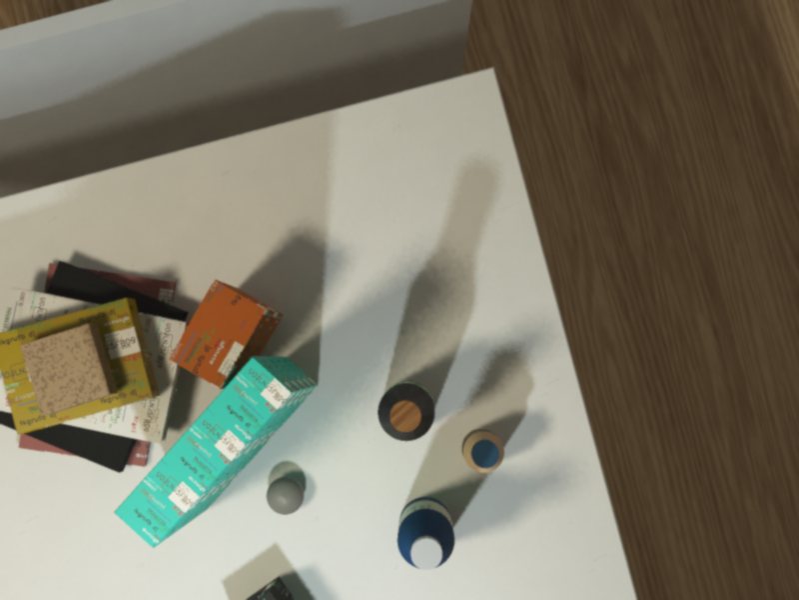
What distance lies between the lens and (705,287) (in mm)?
2297

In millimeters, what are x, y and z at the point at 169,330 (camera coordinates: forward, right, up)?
(1400, -255, -34)

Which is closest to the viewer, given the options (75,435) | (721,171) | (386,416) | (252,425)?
(252,425)

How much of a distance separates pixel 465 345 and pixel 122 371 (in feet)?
1.271

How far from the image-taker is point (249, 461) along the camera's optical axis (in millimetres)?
1433

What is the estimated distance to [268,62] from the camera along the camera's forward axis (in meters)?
1.636

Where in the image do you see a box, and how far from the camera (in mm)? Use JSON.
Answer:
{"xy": [225, 334], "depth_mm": 1294}

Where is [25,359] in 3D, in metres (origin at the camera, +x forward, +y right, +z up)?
(1.325, -0.392, -0.062)

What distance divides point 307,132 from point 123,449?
16.46 inches

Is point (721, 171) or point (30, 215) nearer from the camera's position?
point (30, 215)

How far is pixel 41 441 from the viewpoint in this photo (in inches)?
56.88

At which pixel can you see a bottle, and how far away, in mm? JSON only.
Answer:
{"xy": [406, 411], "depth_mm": 1222}

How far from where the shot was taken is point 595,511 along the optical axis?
144.4 cm

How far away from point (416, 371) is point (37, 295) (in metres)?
0.434

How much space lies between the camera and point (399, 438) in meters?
1.306

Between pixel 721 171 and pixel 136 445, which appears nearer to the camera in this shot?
pixel 136 445

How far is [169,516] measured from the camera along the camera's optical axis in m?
1.155

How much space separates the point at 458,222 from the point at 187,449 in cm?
46.1

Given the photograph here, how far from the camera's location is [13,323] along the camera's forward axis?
140.3cm
